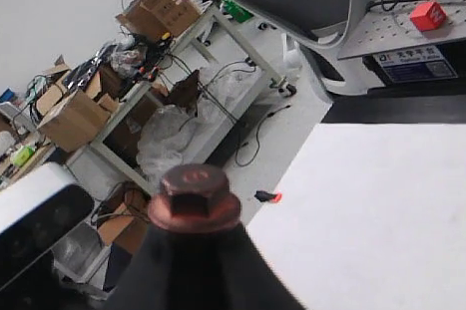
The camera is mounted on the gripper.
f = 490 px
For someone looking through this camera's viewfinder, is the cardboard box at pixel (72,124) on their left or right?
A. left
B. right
A. left
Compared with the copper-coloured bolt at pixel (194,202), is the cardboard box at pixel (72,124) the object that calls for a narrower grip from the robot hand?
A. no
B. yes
A. no
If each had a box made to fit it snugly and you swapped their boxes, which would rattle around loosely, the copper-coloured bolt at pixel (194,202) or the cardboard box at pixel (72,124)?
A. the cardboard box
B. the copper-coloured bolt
B. the copper-coloured bolt
